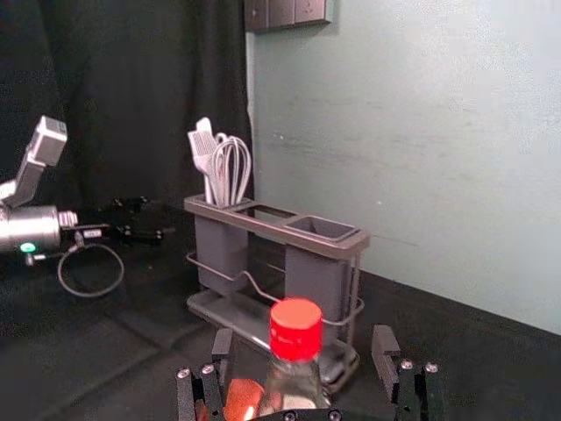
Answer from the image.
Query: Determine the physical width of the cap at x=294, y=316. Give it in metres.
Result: The real-world width of the cap at x=294, y=316 is close to 0.028 metres.
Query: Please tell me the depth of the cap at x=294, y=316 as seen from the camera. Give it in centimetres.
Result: The cap at x=294, y=316 has a depth from the camera of 18.9 centimetres.
